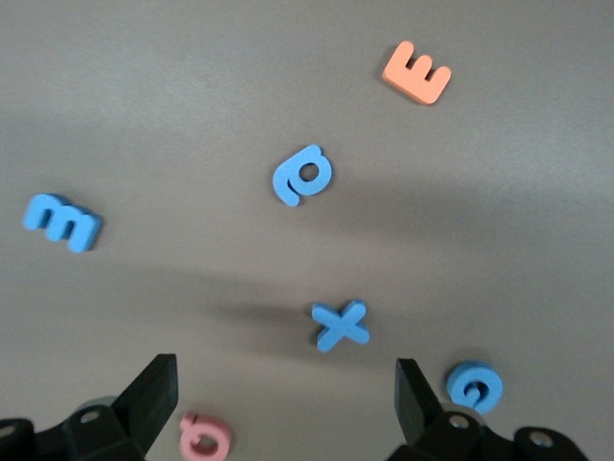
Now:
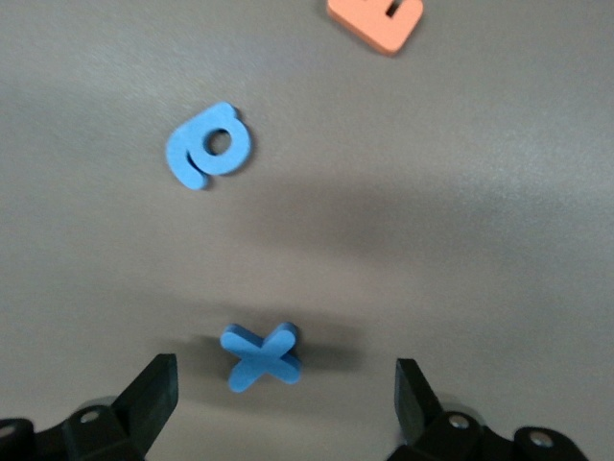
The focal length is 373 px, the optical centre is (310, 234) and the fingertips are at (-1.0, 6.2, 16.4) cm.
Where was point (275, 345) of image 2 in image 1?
[351, 315]
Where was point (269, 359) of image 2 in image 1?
[346, 326]
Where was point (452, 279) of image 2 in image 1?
[477, 261]
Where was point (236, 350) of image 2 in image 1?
[322, 321]
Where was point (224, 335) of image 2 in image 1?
[313, 310]
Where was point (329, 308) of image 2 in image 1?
[390, 286]
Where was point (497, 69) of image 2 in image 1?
[504, 110]
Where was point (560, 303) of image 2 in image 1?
[559, 276]
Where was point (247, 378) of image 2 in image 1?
[331, 341]
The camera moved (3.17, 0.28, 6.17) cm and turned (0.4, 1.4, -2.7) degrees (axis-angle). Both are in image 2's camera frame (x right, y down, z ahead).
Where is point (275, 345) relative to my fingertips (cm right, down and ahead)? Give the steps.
Match in image 1: (351, 315)
Lens distortion: small
Without the rotation = (351, 315) rotated by (-0.4, -1.4, 2.7) degrees = (338, 319)
Parallax in x = 338 - 275 = 63 px
Pixels from centre = 338 - 310 = 28 px
Depth = (focal length · move right - pixels from centre · move ahead) / parallax = (373 · 3.17 - 28 · 6.17) / 63 = (1182.41 - 172.76) / 63 = 1009.65 / 63 = 16.0 cm
Right of the camera = (x - centre x) · depth / focal length = (275 - 310) · 16.0 / 373 = -1.5 cm
Down from the camera = (y - centre y) · depth / focal length = (345 - 234) · 16.0 / 373 = 4.8 cm
From the fingertips = (right, down, depth) - fingertips = (-1.5, 4.8, 16.0) - (-1.0, 6.2, 16.4) = (-0.5, -1.4, -0.4) cm
Between the fingers? maybe
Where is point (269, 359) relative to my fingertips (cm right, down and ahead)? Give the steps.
Match in image 1: (346, 326)
Lens distortion: small
Without the rotation = (346, 326) rotated by (-0.4, -1.4, 2.7) degrees = (332, 330)
Parallax in x = 332 - 269 = 63 px
Pixels from centre = 332 - 310 = 22 px
Depth = (focal length · move right - pixels from centre · move ahead) / parallax = (373 · 3.17 - 22 · 6.17) / 63 = (1182.41 - 135.74) / 63 = 1046.67 / 63 = 16.6 cm
Right of the camera = (x - centre x) · depth / focal length = (269 - 310) · 16.6 / 373 = -1.8 cm
Down from the camera = (y - centre y) · depth / focal length = (359 - 234) · 16.6 / 373 = 5.6 cm
From the fingertips = (right, down, depth) - fingertips = (-1.8, 5.6, 16.6) - (-1.0, 6.2, 16.4) = (-0.8, -0.6, 0.2) cm
Between the fingers? yes
